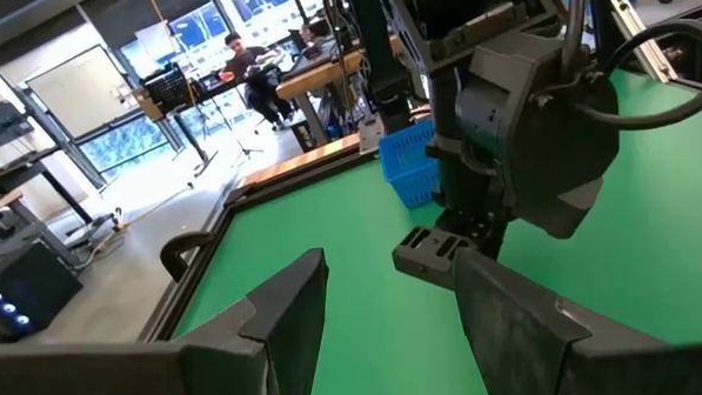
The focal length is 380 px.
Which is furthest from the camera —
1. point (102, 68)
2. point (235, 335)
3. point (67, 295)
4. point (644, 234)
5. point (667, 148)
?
point (102, 68)

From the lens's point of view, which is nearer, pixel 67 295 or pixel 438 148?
pixel 438 148

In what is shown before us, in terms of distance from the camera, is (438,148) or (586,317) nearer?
(586,317)

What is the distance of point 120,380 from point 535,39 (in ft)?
0.728

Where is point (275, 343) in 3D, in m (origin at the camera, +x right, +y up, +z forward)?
(-0.012, -0.024, 0.062)

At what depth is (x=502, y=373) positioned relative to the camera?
77 mm

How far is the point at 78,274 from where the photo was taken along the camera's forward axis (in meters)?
2.862

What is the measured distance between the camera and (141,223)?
3.345 m

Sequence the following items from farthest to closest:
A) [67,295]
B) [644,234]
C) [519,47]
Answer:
[67,295], [644,234], [519,47]

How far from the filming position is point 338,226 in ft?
1.810

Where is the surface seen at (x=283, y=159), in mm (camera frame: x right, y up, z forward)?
(-549, 312, 3133)

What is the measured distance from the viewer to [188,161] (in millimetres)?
3931

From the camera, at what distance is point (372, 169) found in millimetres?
669

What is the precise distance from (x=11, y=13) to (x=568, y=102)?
15.523ft

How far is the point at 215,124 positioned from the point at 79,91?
1255mm

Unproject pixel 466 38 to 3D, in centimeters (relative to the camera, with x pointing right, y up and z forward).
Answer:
(6.8, 9.4, 22.5)

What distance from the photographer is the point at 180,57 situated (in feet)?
11.540

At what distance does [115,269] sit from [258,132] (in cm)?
182.0

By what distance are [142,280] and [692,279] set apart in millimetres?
2626

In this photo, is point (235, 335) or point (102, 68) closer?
point (235, 335)

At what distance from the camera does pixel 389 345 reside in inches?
13.29

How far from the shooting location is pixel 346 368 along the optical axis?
1.099ft

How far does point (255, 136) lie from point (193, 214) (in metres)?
1.262
